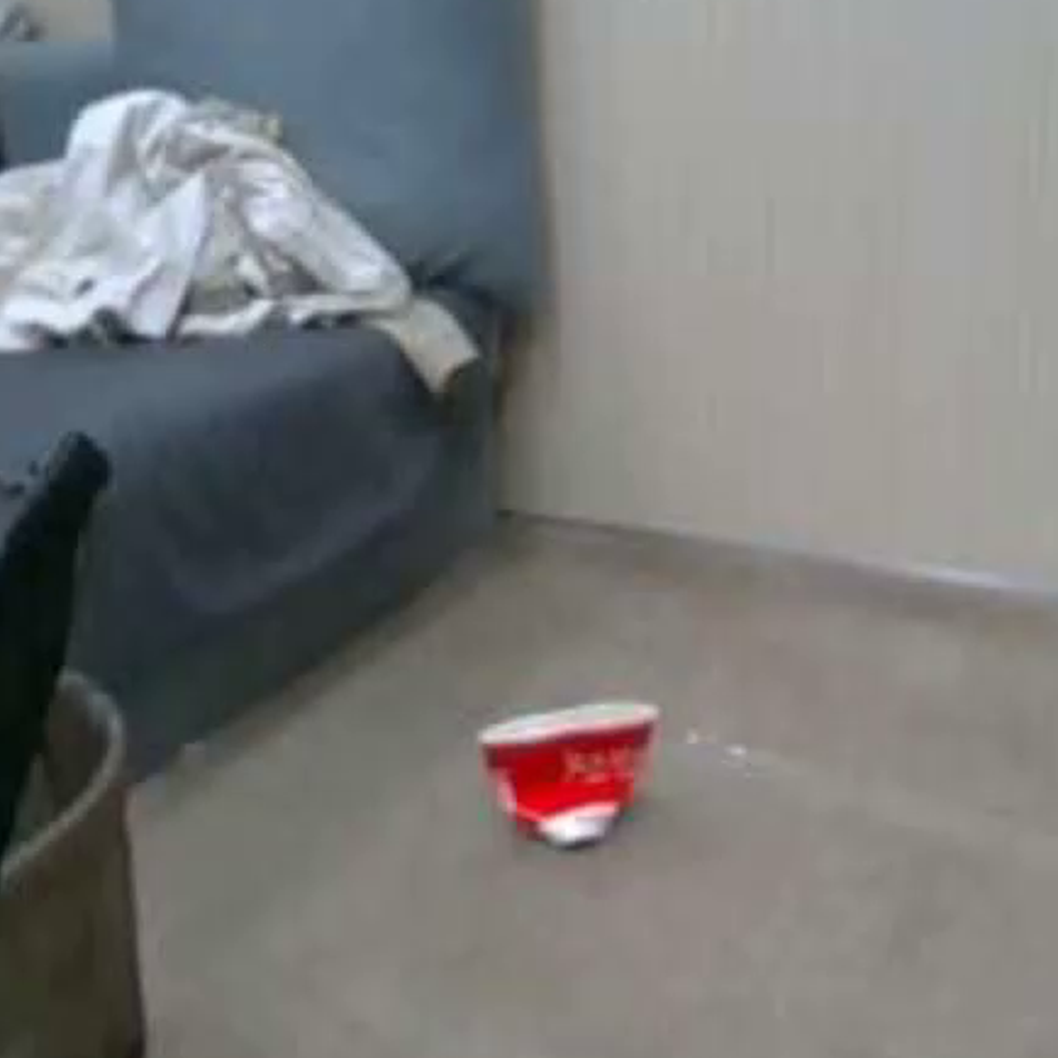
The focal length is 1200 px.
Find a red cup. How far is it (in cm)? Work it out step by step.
Position in the image: (561, 769)
Edges: (495, 791), (644, 765)
Size in pixels = √((644 − 495)² + (791 − 765)²) = 151 px
Physical size ≈ 13.4 cm
Depth = focal length × physical size ÷ size in pixels = 1200 × 13.4 ÷ 151 = 106.5 cm
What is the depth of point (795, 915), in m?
0.937
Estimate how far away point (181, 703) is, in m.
1.209
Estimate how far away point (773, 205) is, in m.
1.442
